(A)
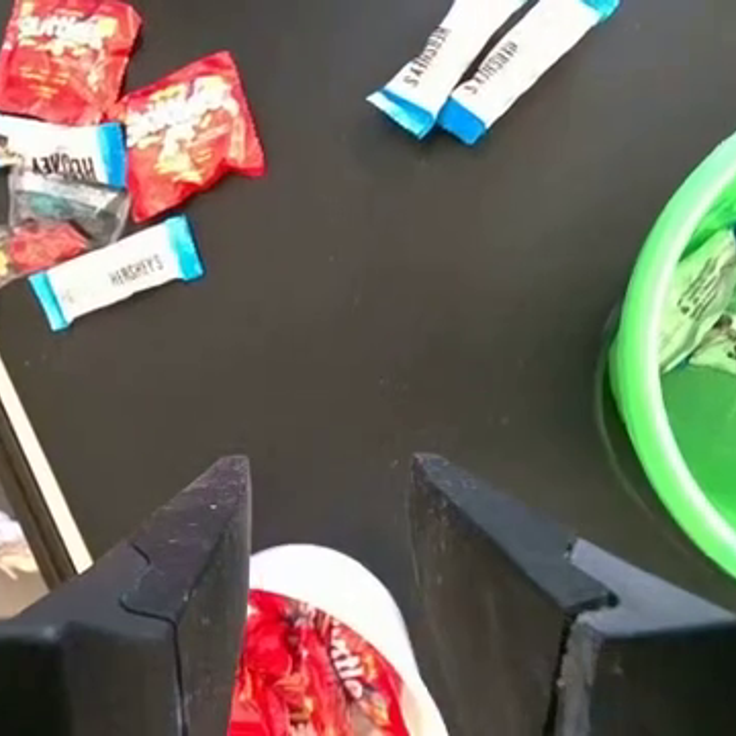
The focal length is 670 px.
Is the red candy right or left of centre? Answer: Left.
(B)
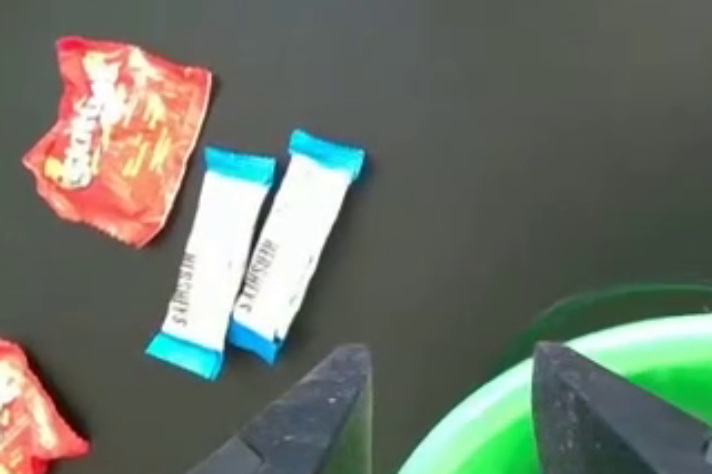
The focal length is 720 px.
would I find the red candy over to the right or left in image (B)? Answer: Left.
